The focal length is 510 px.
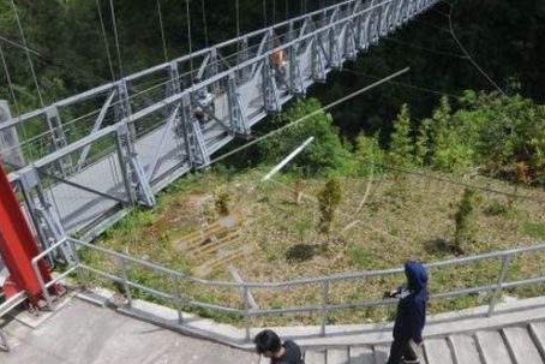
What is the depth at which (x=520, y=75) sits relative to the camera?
2731 centimetres

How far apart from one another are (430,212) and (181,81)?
16.1ft

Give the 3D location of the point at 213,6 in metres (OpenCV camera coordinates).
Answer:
(-2.92, -8.71, 25.33)

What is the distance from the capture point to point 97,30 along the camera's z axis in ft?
76.0

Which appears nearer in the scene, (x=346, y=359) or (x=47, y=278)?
(x=346, y=359)

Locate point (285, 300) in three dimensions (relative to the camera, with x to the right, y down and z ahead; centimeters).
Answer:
(13, 113, 490)

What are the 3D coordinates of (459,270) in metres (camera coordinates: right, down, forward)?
(1.89, 0.90, 5.09)

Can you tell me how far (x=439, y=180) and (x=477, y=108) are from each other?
450cm

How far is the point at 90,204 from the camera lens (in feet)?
18.6

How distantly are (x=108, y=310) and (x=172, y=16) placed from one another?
2378 centimetres

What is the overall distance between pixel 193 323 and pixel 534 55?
2885 cm

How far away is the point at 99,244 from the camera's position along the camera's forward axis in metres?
5.82

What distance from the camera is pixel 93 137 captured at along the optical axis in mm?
4956

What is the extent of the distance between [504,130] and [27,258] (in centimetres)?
796

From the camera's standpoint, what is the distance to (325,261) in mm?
5521

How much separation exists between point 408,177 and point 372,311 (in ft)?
11.5

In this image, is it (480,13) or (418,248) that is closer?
(418,248)

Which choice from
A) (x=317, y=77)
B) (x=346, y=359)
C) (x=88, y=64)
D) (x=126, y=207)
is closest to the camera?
(x=346, y=359)

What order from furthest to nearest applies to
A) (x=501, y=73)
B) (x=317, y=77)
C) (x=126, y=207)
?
(x=501, y=73) → (x=317, y=77) → (x=126, y=207)

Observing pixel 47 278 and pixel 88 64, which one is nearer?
pixel 47 278

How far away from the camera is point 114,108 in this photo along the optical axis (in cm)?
764

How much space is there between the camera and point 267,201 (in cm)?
691

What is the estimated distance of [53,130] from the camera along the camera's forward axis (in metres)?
5.85
